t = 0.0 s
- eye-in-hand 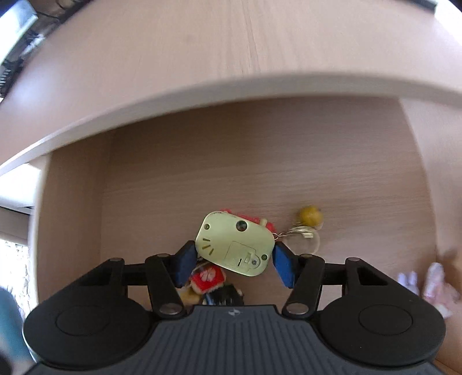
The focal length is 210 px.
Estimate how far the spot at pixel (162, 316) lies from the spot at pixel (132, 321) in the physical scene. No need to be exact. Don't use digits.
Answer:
one centimetre
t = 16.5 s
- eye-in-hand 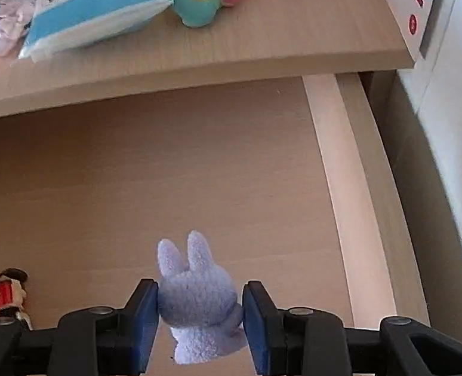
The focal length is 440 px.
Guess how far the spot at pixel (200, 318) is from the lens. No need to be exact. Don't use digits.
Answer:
thirteen centimetres
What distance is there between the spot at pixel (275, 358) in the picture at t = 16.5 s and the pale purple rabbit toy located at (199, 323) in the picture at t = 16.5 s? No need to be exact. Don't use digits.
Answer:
four centimetres
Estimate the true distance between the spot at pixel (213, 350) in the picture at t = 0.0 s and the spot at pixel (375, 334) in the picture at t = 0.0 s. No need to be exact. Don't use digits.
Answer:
four centimetres
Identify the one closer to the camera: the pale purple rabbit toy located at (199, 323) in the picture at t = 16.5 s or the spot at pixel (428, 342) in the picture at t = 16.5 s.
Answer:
the spot at pixel (428, 342) in the picture at t = 16.5 s
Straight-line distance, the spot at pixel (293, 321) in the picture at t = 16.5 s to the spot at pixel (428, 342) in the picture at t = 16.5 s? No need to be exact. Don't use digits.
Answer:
three centimetres
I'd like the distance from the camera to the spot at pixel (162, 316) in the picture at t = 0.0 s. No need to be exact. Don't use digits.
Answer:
five centimetres
